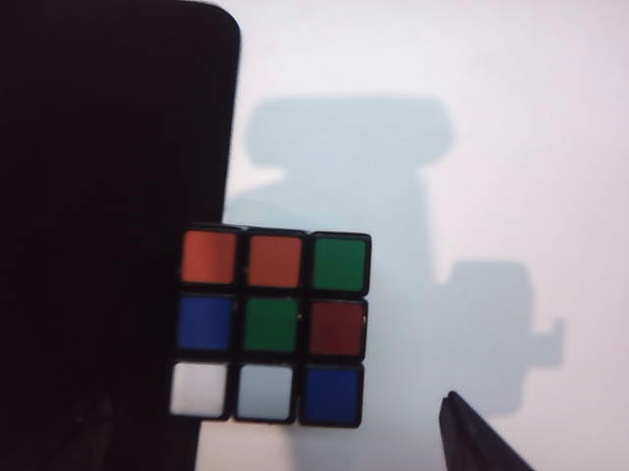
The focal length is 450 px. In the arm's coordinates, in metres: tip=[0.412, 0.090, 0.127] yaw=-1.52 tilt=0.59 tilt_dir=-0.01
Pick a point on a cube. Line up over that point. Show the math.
Cube: at (265, 399)
Where the gripper would land: (285, 368)
Error right in the image ~ -0.006 m
Error up in the image ~ -0.010 m
Image right, in the arm's axes = (cos(yaw), sin(yaw)) = (cos(-1.52), sin(-1.52)) = (0.051, -0.999)
Image up, in the arm's axes = (-sin(yaw), cos(yaw)) = (0.999, 0.051)
Move = error right * image right + error up * image up = -0.006 * (0.051, -0.999) + (-0.010) * (0.999, 0.051) = (-0.010, 0.005) m
Goal = tip + move = (0.412, 0.090) + (-0.010, 0.005) = (0.402, 0.095) m
Distance to move = sqrt((-0.010)**2 + 0.005**2) = 0.011 m
Lined up to begin with (within 0.02 m)? 0.011 < 0.02, so yes
